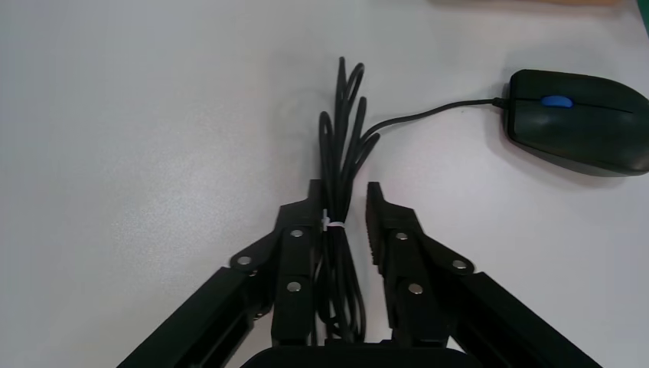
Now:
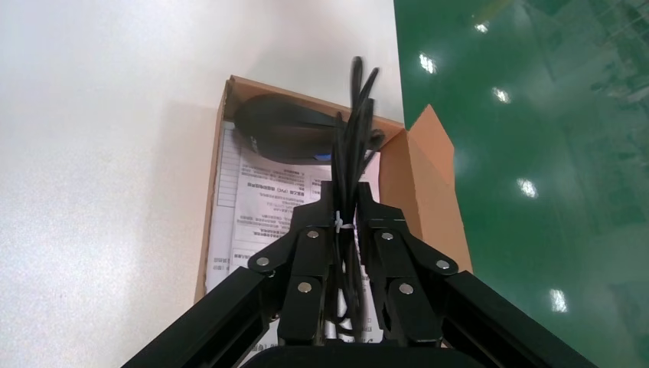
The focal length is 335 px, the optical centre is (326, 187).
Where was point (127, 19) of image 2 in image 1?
out of view
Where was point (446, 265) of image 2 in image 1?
on the gripper
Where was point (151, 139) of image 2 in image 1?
out of view
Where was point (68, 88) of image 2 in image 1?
out of view
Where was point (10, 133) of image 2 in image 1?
out of view
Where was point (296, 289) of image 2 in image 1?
on the gripper
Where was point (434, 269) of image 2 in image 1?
on the gripper
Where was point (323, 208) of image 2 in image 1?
on the gripper
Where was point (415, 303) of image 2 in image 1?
on the gripper
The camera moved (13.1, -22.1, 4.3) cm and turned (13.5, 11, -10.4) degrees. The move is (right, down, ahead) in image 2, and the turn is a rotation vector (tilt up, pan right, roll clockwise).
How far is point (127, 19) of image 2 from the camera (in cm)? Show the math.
In image 1: out of view, so can't triangulate
Depth by eye ≈ 30.1 cm
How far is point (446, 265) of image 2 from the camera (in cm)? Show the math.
In image 1: it moves with the camera, so can't triangulate
Depth by eye ≈ 9.8 cm
